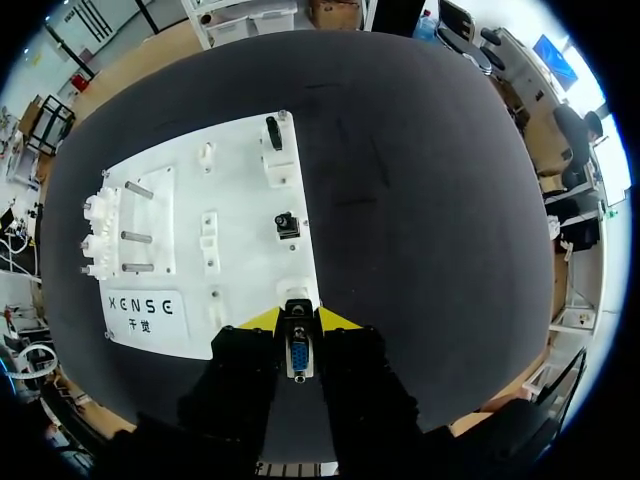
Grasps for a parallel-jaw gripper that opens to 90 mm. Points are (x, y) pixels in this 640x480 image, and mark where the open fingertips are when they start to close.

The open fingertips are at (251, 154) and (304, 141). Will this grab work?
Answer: Yes

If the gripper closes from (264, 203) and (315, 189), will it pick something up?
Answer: No

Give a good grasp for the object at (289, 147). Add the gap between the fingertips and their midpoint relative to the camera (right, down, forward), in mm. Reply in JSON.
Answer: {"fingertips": [[250, 150], [303, 137]], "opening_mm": 48, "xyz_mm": [-28, -80, 174]}

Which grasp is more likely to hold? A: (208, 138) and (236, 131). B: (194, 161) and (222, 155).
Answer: B

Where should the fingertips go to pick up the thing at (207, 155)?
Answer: [[194, 159], [223, 153]]

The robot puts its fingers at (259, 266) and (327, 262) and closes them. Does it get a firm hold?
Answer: No

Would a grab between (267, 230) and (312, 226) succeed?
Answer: Yes

